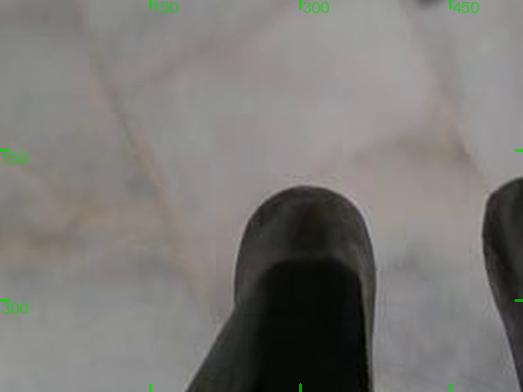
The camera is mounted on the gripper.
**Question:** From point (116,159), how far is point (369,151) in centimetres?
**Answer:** approximately 21.5 cm

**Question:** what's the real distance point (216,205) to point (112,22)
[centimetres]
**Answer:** approximately 18.6 cm

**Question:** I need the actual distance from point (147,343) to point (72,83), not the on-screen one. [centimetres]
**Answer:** approximately 23.1 cm

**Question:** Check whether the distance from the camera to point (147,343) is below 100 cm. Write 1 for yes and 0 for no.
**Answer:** 1

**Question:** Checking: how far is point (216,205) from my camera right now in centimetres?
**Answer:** approximately 67.9 cm

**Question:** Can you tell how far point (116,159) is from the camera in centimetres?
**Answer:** approximately 69.0 cm

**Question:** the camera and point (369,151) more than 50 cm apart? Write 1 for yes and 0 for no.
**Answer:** 1

